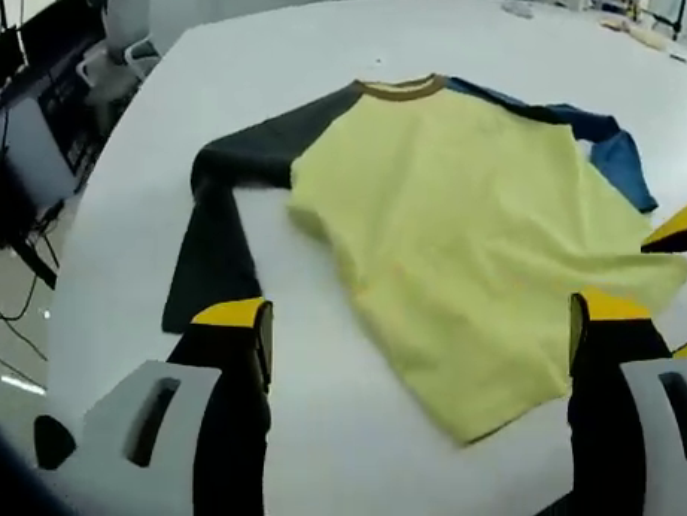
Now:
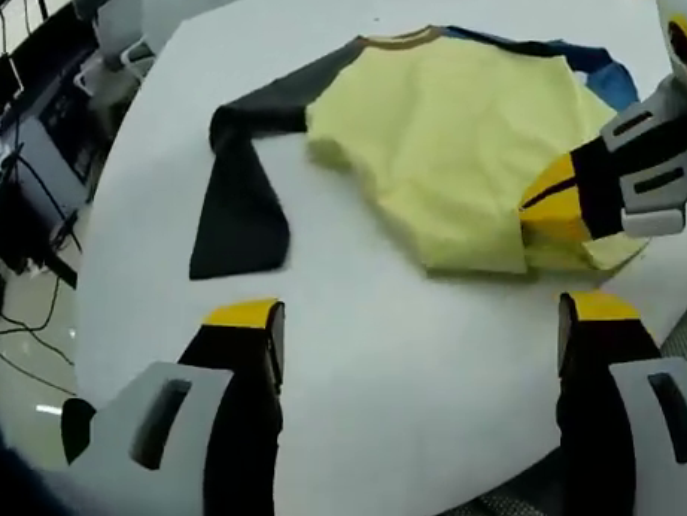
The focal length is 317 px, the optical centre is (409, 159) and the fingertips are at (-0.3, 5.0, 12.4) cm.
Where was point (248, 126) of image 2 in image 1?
[230, 174]
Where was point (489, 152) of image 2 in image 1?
[478, 237]
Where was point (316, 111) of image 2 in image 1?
[302, 167]
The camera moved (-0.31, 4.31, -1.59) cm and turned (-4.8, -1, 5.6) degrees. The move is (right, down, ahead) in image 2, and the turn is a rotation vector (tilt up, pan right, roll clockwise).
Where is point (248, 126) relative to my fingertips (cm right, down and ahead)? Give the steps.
In image 1: (230, 174)
Lens distortion: too large to triangulate
Estimated depth ≈ 29.0 cm
Right of the camera ≈ -16.4 cm
Down from the camera ≈ -3.4 cm
From the fingertips = (right, down, depth) - fingertips = (-16.4, -3.4, 29.0) - (-0.3, 5.0, 12.4) = (-16.1, -8.4, 16.6) cm
Between the fingers? no
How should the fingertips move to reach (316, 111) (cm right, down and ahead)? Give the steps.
In image 1: (302, 167)
Lens distortion: too large to triangulate
Estimated depth ≈ 30.6 cm
Right of the camera ≈ -9.3 cm
Down from the camera ≈ -4.9 cm
From the fingertips = (right, down, depth) - fingertips = (-9.3, -4.9, 30.6) - (-0.3, 5.0, 12.4) = (-9.0, -9.9, 18.2) cm
Between the fingers? no
